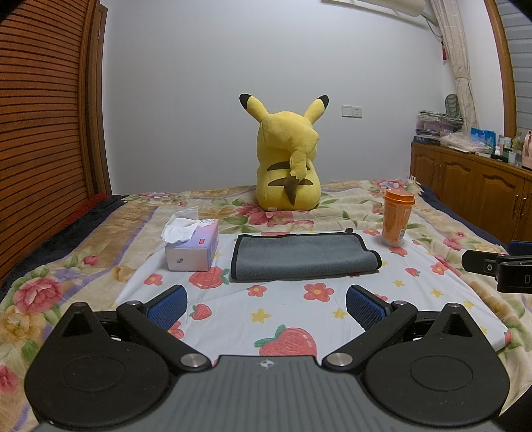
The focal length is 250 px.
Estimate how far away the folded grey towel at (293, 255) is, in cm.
51.7
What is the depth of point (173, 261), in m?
0.477
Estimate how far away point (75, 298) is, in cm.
36.4
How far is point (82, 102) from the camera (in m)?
0.656
